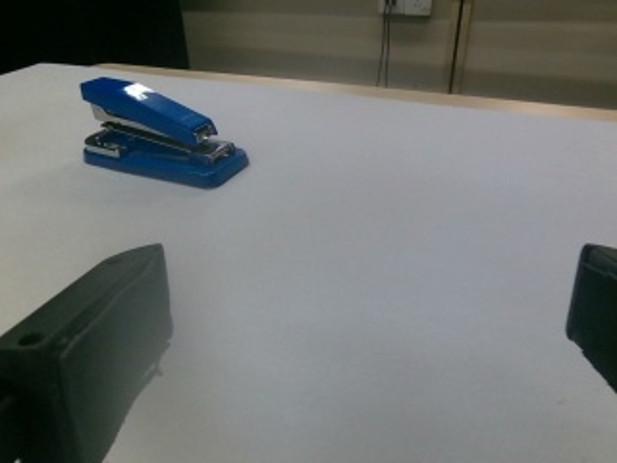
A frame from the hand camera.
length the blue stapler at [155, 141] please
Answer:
119 millimetres
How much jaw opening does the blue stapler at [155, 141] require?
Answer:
58 millimetres
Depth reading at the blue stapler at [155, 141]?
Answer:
307 millimetres
